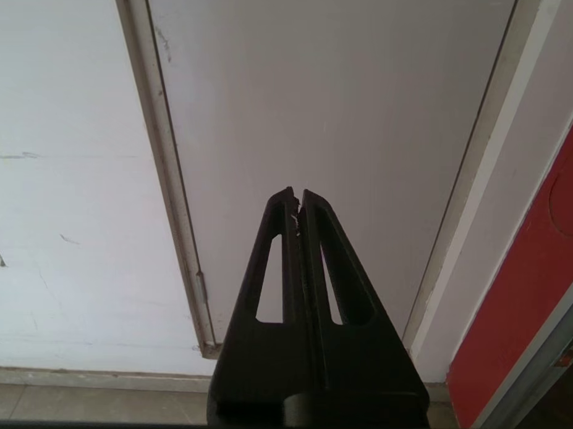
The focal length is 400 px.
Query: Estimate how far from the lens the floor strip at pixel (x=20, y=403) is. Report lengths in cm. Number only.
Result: 110.4
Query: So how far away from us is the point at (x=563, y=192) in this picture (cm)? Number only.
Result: 63.3
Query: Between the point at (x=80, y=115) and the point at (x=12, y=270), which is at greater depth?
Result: point at (x=12, y=270)
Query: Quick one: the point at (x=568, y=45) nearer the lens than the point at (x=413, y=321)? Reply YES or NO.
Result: YES
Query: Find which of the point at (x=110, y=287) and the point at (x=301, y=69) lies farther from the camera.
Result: point at (x=110, y=287)
